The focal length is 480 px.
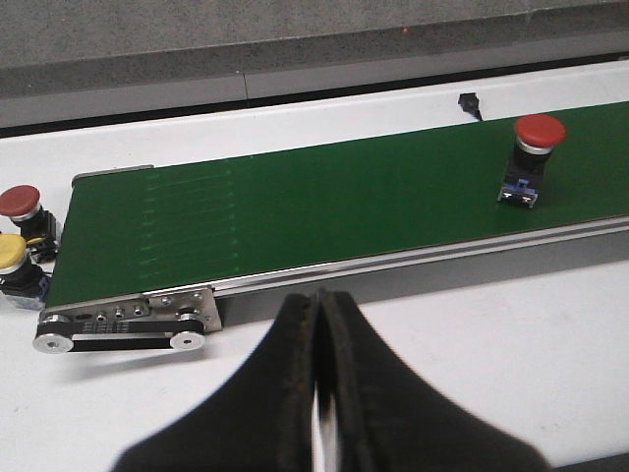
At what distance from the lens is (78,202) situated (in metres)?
0.451

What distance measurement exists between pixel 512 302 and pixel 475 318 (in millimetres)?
40

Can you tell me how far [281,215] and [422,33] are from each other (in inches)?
13.12

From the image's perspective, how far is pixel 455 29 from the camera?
61.1 centimetres

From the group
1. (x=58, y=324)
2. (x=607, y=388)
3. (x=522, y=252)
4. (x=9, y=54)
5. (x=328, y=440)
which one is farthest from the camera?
(x=9, y=54)

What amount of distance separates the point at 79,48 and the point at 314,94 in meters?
0.297

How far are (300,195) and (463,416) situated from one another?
384 mm

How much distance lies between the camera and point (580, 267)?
0.463m

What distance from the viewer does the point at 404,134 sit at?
49.8cm

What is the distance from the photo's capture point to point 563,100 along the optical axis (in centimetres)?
63.8

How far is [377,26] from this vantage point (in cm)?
59.7

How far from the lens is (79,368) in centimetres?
41.5

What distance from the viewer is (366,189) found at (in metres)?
0.448

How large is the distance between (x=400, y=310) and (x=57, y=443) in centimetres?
29.8

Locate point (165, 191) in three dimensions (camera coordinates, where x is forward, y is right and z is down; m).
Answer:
(0.457, -0.142, -0.022)

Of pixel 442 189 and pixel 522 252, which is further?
pixel 522 252

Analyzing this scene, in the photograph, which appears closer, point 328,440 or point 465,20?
point 328,440

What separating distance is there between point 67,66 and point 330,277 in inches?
16.38

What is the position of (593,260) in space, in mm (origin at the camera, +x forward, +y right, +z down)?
(469, 268, 44)

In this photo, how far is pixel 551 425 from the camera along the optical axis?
369 mm

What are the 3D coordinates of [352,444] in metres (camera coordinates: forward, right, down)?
(0.066, 0.005, 0.031)

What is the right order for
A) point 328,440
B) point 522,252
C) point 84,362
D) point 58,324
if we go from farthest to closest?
point 522,252 → point 84,362 → point 58,324 → point 328,440
